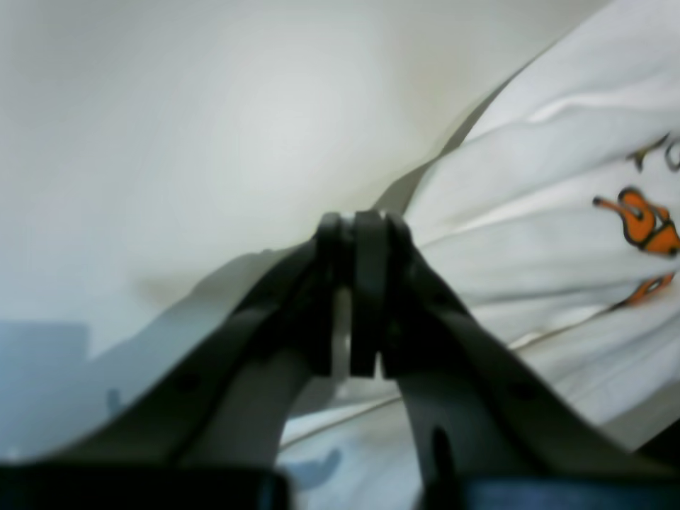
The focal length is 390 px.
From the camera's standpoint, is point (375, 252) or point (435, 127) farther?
point (435, 127)

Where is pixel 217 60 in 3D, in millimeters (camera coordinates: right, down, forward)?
(-45, -72, 146)

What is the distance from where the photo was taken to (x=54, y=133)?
13.2 centimetres

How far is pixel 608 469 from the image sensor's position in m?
0.047

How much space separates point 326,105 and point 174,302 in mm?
99

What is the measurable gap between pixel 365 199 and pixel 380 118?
36mm

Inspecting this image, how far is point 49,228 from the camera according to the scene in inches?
5.31

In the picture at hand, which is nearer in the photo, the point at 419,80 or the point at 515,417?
the point at 515,417

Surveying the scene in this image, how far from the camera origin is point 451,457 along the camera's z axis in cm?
7.2

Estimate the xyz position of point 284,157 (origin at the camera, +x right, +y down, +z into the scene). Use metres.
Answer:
(-0.022, -0.039, 0.158)

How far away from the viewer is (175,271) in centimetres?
14.9

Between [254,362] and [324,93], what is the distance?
0.124m

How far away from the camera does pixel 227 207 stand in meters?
0.152

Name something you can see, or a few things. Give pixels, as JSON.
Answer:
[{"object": "shirt", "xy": [608, 213]}]

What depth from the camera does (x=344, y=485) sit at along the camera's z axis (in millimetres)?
178

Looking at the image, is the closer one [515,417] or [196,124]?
[515,417]

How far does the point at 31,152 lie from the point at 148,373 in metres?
0.085

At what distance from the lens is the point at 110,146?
5.43 inches
